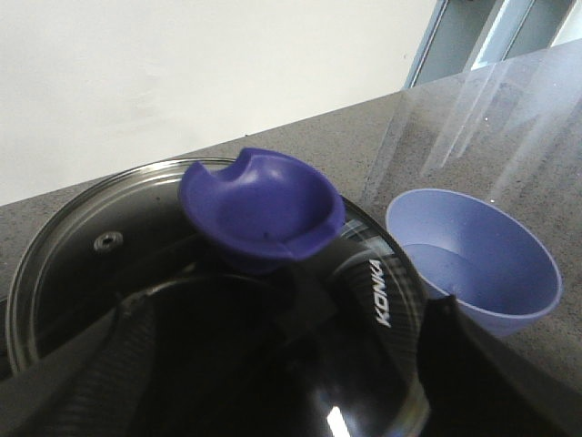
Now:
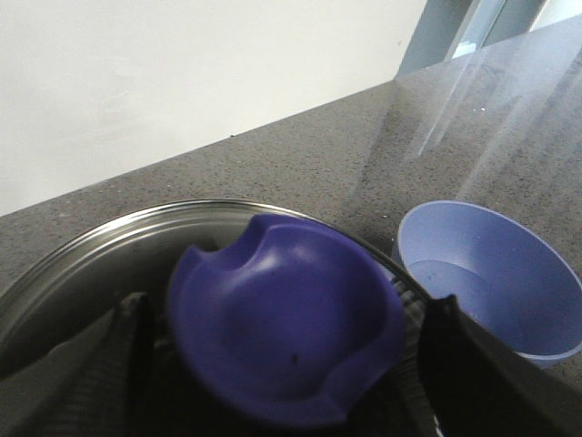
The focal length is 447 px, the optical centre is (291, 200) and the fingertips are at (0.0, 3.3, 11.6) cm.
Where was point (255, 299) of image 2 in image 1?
[240, 202]
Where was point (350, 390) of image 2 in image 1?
[300, 251]
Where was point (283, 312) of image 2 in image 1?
[259, 211]
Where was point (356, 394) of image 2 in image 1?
[304, 253]
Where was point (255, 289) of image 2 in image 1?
[240, 196]
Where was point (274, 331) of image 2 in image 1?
[252, 220]
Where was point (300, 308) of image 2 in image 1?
[272, 209]
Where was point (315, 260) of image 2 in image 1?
[286, 182]
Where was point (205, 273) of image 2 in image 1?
[206, 178]
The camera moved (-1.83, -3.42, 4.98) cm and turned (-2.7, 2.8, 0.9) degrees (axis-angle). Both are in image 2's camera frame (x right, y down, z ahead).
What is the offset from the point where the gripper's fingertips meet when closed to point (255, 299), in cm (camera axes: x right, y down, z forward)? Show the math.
In image 1: (240, 202)
Lens distortion: small
Without the rotation = (240, 202) rotated by (2.7, -2.8, -0.9) degrees = (218, 182)
Disparity in y = 182 - 299 = -117 px
Pixels from centre = 182 - 200 = -18 px
Depth = (focal length · move down - pixels from centre · move ahead) / disparity = (447 · (-3.42) - (-18) · 4.98) / (-117) = (-1528.74 - (-89.64)) / (-117) = -1439.1 / (-117) = 12.3 cm
Right of the camera = (x - centre x) · depth / focal length = (255 - 291) · 12.3 / 447 = -1.0 cm
Down from the camera = (y - centre y) · depth / focal length = (299 - 200) · 12.3 / 447 = 2.7 cm
From the fingertips = (right, down, depth) - fingertips = (-1.0, 2.7, 12.3) - (0.0, 3.3, 11.6) = (-1.0, -0.6, 0.7) cm
Would the fingertips close on that exact spot? maybe
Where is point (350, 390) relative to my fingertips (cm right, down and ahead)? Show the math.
In image 1: (300, 251)
Lens distortion: small
Without the rotation = (300, 251) rotated by (2.7, -2.8, -0.9) degrees = (279, 230)
Disparity in y = 230 - 390 = -160 px
Pixels from centre = 230 - 200 = 30 px
Depth = (focal length · move down - pixels from centre · move ahead) / disparity = (447 · (-3.42) - 30 · 4.98) / (-160) = (-1528.74 - 149.4) / (-160) = -1678.14 / (-160) = 10.5 cm
Right of the camera = (x - centre x) · depth / focal length = (350 - 291) · 10.5 / 447 = 1.4 cm
Down from the camera = (y - centre y) · depth / focal length = (390 - 200) · 10.5 / 447 = 4.5 cm
From the fingertips = (right, down, depth) - fingertips = (1.4, 4.5, 10.5) - (0.0, 3.3, 11.6) = (1.4, 1.2, -1.1) cm
Would the fingertips close on that exact spot? yes
